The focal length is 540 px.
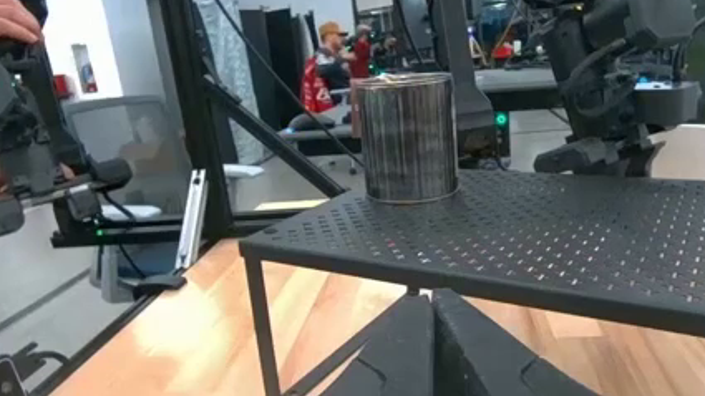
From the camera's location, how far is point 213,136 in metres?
0.785

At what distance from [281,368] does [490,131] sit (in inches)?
16.75

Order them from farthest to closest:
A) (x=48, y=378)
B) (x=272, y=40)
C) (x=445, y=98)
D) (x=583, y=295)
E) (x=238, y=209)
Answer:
(x=272, y=40) > (x=238, y=209) > (x=48, y=378) > (x=445, y=98) > (x=583, y=295)

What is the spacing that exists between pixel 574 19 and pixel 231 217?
0.563 metres

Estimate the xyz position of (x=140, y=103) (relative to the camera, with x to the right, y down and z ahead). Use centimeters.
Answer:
(-82.2, -36.6, 215.6)

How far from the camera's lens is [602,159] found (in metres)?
0.471

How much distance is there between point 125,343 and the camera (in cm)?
53.8

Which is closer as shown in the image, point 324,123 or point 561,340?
point 561,340

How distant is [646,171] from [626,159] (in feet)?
0.098

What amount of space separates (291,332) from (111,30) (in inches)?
187.29

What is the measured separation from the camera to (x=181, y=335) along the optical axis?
0.542 meters

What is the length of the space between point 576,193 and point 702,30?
1.115 feet

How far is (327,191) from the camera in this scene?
0.769 metres

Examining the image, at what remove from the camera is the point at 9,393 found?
424 millimetres

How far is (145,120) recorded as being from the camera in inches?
84.85

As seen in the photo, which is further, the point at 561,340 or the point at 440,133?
the point at 561,340

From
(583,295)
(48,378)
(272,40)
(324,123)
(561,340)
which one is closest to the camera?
(583,295)

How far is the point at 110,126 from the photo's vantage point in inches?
79.35

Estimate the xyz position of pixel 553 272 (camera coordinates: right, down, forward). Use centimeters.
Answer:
(10.0, 3.7, 26.1)

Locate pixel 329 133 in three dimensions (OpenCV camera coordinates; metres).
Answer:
(-0.052, -0.151, 1.283)

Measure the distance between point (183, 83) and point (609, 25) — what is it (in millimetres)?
547

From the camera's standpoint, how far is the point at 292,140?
1303 millimetres

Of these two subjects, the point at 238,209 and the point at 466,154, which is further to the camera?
the point at 238,209
